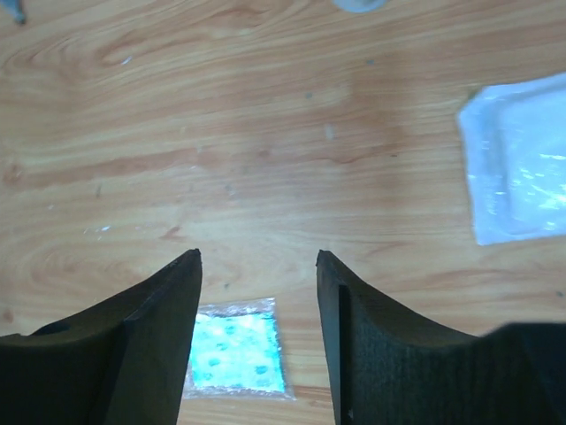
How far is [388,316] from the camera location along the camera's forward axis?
0.276 feet

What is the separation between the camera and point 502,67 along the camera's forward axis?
0.23 m

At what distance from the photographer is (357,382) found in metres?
0.08

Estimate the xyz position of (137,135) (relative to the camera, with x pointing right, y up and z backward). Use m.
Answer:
(-0.124, 0.065, -0.320)

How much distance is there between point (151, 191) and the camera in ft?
1.07

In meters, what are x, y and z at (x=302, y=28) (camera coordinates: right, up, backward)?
(0.013, 0.126, -0.260)

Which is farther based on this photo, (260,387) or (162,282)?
(260,387)

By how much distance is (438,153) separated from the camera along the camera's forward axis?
0.811 feet

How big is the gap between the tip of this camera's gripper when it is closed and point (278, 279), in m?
0.16

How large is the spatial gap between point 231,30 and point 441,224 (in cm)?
20.2

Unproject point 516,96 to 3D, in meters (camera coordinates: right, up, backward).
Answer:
(0.136, 0.067, -0.223)

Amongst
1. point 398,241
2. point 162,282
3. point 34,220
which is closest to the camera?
point 162,282

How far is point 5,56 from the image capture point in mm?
352

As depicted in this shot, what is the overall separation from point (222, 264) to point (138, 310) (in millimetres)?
232

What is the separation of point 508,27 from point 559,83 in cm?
4.3

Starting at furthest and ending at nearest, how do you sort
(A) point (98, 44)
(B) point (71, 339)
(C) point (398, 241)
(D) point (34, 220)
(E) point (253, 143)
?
1. (D) point (34, 220)
2. (A) point (98, 44)
3. (E) point (253, 143)
4. (C) point (398, 241)
5. (B) point (71, 339)

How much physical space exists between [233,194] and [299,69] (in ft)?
0.35

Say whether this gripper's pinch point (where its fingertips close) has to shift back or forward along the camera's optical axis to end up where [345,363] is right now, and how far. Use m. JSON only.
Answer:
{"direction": "back", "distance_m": 0.057}

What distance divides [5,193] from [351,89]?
368mm

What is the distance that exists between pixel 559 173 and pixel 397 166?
0.09 meters

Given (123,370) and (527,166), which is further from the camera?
(527,166)

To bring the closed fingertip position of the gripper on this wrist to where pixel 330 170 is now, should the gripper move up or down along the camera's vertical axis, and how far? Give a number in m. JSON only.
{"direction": "up", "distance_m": 0.049}

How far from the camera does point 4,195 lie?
0.39 m

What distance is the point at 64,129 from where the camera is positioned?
346mm

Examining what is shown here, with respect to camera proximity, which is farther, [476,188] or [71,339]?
[476,188]

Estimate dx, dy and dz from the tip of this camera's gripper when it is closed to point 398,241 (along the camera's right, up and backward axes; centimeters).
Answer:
(9.0, -0.1, -11.7)

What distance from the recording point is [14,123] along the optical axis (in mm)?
365
